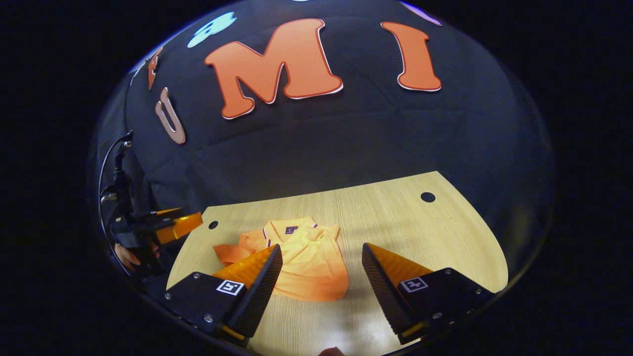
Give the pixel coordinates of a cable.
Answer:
(101, 174)

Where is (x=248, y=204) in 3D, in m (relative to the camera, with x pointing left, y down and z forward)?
(0.295, 0.109, 0.631)

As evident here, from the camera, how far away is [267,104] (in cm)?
36.5

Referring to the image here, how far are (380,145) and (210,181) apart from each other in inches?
27.14

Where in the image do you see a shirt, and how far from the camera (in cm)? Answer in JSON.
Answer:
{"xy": [309, 269], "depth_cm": 31.2}

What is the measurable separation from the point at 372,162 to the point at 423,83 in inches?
13.61

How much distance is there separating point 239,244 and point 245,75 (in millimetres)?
559

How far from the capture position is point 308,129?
0.426 meters

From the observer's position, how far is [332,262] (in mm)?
326

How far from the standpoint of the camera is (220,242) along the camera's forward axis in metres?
0.446

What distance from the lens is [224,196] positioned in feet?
2.111

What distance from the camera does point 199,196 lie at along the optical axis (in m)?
0.652

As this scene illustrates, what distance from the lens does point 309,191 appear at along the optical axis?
2.000ft

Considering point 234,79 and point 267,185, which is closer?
point 234,79

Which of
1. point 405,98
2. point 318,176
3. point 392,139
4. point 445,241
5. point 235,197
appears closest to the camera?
point 445,241

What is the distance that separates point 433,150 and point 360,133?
0.967ft

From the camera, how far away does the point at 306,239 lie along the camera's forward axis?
0.394 meters

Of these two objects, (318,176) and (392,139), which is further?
(318,176)

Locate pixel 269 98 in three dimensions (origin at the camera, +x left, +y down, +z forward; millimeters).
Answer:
(125, -249, 350)
